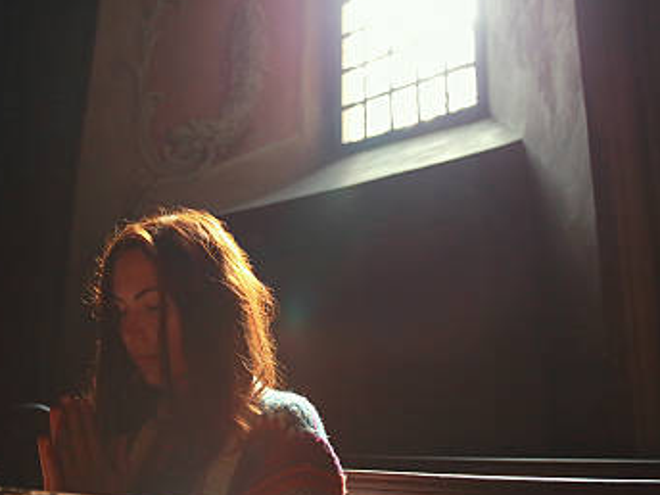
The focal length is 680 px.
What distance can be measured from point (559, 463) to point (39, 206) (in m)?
4.51

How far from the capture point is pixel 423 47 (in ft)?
15.2

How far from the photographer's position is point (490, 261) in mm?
3517

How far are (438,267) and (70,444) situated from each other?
272 cm

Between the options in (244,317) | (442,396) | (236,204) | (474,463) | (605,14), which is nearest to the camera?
(244,317)

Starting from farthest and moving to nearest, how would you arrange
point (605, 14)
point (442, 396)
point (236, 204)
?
point (236, 204) → point (442, 396) → point (605, 14)

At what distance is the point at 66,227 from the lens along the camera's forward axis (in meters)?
5.15

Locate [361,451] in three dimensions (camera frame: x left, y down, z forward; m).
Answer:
(-0.17, 1.12, 3.67)

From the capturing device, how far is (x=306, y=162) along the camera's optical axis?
468cm

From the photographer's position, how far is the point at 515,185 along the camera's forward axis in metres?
3.49

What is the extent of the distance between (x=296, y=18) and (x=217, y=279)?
13.5ft

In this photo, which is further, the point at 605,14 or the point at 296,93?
the point at 296,93

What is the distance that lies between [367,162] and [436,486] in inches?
118

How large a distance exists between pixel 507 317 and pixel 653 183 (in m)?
0.99

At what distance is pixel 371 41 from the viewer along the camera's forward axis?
15.9 ft

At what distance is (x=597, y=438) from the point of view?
2795 mm

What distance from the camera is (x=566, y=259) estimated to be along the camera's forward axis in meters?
3.15

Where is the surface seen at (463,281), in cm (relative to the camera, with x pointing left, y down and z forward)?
(-70, 18, 359)

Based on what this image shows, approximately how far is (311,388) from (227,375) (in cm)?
293

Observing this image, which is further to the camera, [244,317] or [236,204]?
[236,204]

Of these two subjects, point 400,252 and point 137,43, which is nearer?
point 400,252

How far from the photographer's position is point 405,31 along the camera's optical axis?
474cm

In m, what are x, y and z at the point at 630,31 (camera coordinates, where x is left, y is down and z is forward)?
(-1.25, -0.90, 2.89)
